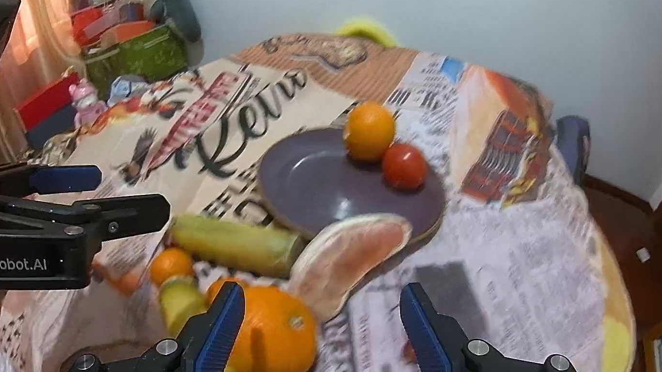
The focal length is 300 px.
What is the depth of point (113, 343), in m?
0.17
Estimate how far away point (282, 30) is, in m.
1.24
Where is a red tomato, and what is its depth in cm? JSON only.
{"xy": [404, 166], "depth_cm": 29.0}
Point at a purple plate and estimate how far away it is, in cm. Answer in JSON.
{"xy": [324, 186], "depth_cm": 30.6}
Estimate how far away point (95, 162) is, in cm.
32.9
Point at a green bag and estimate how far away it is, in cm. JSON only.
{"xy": [137, 56], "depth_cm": 109.3}
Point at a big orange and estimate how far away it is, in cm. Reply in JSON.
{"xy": [276, 333], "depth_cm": 15.2}
